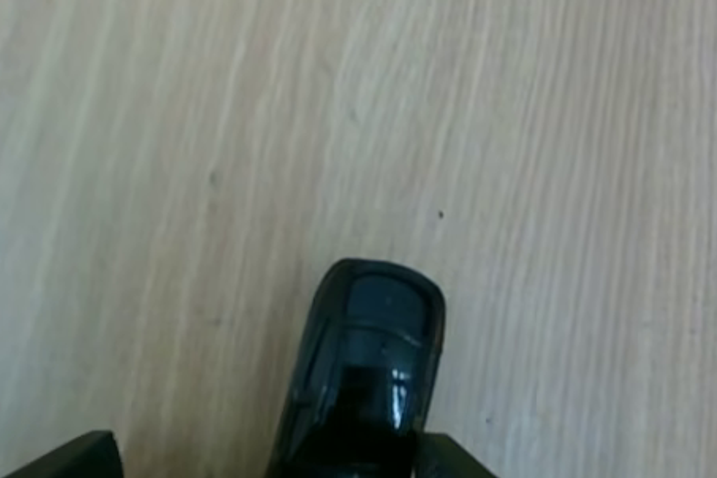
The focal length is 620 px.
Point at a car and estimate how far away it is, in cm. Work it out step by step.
Position in the image: (353, 429)
Opposite edges: (283, 413), (415, 448)
Span in the image = sqrt((415 - 283)^2 + (448 - 413)^2) = 137 px
Physical span ≈ 2.6 cm
Depth = focal length * physical span / span in the image = 620 * 2.6 / 137 = 11.8 cm
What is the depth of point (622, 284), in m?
0.15
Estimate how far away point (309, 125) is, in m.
0.14
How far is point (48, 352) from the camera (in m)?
0.13
